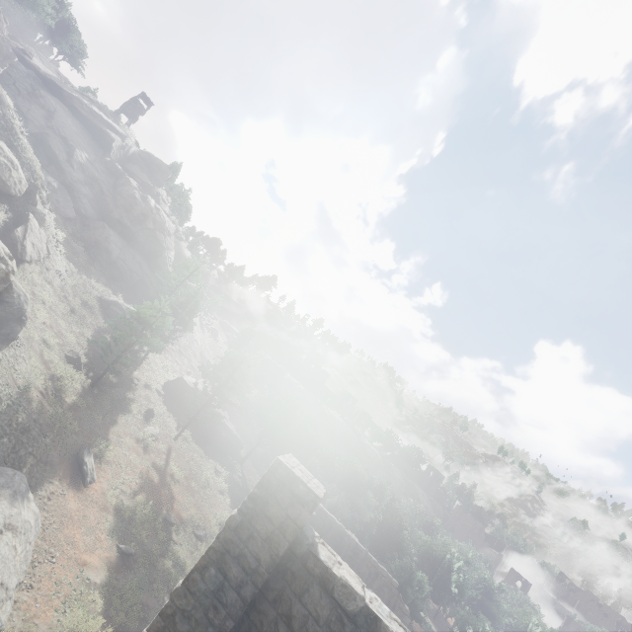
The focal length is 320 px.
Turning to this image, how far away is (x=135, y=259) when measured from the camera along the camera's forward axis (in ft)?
162

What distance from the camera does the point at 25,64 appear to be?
154 feet

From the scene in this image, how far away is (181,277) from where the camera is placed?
162 ft

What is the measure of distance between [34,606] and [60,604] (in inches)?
43.4

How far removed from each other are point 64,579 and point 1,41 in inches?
2234

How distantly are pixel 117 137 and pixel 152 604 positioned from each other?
212 ft

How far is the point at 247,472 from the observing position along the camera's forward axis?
4431cm

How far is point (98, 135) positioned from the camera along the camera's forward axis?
5266 centimetres

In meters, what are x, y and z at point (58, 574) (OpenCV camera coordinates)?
(-11.99, 12.04, 14.73)

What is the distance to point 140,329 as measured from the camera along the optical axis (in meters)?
26.2

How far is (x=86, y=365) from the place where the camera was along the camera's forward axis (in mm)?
27500

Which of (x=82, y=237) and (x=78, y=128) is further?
(x=78, y=128)

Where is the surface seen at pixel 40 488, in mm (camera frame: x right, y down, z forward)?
(-14755, 9245, 16953)

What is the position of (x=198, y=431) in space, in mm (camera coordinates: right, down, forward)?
(-14384, 14142, 38844)

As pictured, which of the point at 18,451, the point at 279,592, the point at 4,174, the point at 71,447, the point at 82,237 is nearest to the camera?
the point at 279,592

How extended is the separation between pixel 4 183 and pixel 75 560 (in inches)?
1058

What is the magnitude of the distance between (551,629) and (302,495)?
256 ft

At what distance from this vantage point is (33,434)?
58.9 feet

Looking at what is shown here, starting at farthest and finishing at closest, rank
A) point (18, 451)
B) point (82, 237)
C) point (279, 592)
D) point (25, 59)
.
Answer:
1. point (25, 59)
2. point (82, 237)
3. point (18, 451)
4. point (279, 592)

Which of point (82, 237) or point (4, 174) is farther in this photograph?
point (82, 237)

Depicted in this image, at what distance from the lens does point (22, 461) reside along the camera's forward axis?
1672cm

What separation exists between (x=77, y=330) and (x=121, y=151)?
45.6m

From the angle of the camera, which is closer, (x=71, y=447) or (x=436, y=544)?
(x=71, y=447)
